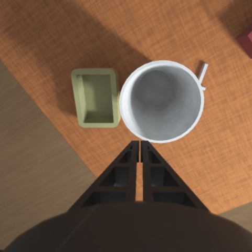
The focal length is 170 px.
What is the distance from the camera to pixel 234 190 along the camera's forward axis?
347mm

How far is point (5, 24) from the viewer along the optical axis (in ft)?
0.911

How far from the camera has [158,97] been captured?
28.9cm

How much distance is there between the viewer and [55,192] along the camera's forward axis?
4.979ft

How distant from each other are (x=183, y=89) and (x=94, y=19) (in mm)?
168

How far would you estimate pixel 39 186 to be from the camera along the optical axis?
150.7 centimetres

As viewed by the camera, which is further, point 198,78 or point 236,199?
point 236,199

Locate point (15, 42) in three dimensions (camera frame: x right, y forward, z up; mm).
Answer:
(-169, 285, 129)

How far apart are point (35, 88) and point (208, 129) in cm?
31.2

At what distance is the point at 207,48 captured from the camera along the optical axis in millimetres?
256

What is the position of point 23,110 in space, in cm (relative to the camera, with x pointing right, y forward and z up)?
(-69.5, 126.3, 10.7)

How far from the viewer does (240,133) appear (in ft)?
0.985

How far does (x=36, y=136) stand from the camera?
133.2 cm

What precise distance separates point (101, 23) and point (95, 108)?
0.429 ft

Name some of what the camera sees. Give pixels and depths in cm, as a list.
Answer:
- tray [96, 96]: 30.0 cm
- cup [161, 101]: 29.0 cm
- hex key [202, 74]: 26.4 cm

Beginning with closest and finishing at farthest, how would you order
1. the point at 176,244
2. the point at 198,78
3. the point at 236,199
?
1. the point at 176,244
2. the point at 198,78
3. the point at 236,199

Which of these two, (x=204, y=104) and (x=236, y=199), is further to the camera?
(x=236, y=199)

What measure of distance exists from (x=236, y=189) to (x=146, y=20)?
1.204ft
